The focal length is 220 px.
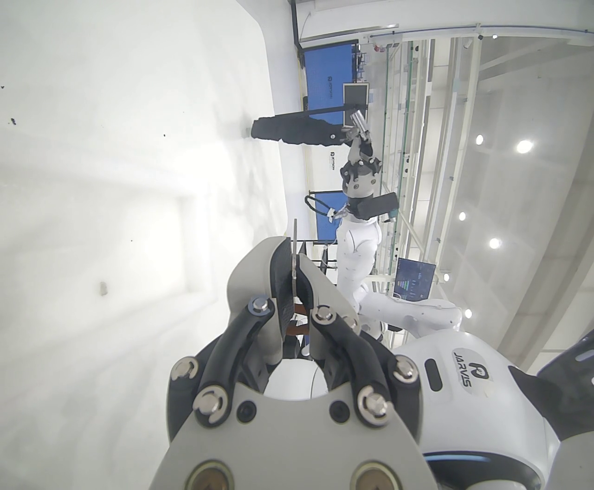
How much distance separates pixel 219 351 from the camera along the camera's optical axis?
0.247ft

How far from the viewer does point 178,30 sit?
0.29 m

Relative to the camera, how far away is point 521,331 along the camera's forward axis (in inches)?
153.50

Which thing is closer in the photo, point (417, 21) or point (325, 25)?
point (417, 21)

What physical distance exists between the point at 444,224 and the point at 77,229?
5781mm

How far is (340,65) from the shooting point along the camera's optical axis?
11.185ft

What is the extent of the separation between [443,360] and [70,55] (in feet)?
2.22

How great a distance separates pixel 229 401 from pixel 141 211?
0.771 feet

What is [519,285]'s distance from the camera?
11.930 ft

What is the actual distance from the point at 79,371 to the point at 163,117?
0.939ft

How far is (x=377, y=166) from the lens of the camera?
0.44 m

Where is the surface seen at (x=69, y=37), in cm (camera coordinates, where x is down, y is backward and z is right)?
(-18.1, -15.9, -18.5)

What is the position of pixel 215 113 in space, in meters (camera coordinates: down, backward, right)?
(-0.244, -0.382, -0.133)

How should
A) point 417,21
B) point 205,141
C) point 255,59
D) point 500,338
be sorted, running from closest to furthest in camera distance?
point 205,141 → point 255,59 → point 417,21 → point 500,338

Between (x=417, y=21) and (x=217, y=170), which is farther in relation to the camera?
(x=417, y=21)

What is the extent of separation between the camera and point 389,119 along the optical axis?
4479 mm

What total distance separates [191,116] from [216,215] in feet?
0.52

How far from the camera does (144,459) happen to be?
23.3cm

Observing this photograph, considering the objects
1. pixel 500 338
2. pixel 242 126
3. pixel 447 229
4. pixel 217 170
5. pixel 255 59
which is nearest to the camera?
pixel 217 170

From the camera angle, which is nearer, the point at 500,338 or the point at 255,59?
the point at 255,59

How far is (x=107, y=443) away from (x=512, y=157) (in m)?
5.49

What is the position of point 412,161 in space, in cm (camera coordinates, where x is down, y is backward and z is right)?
(-200.1, -477.3, 267.5)

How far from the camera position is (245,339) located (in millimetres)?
81
